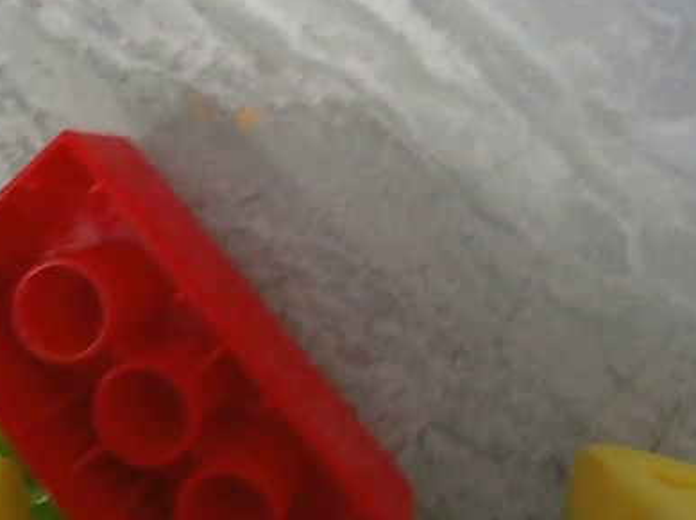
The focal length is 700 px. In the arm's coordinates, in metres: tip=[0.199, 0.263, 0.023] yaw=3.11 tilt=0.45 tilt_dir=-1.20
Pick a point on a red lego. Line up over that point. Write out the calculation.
Red lego: pixel (163, 383)
Spot straight below the gripper: (298, 486)
Offset right in the picture: about -0.015 m
Offset up in the picture: about 0.016 m
Picture right, in the arm's axes = (cos(yaw), sin(yaw)) = (cos(3.11), sin(3.11)) = (-1.000, 0.032)
Picture up, in the arm's axes = (-sin(yaw), cos(yaw)) = (-0.032, -1.000)
Move = offset right * picture right + offset up * picture up = -0.015 * (-1.000, 0.032) + 0.016 * (-0.032, -1.000) = (0.014, -0.016) m
Target = tip + move = (0.199, 0.263) + (0.014, -0.016) = (0.213, 0.247) m
Length of the move = sqrt(0.014^2 + (-0.016)^2) = 0.021 m
Lined up already (within 0.02 m)? 0.021 >= 0.02, so no
